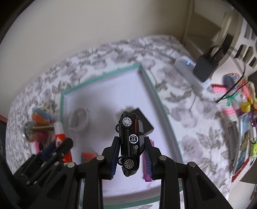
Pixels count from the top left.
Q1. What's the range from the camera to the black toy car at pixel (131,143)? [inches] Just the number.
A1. 4.0

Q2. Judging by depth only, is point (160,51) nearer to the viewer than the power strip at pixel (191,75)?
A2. nope

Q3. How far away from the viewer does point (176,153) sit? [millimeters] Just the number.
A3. 164

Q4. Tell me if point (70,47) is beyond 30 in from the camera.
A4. nope

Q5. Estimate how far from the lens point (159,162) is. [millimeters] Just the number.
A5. 72

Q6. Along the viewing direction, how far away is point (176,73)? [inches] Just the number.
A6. 9.6

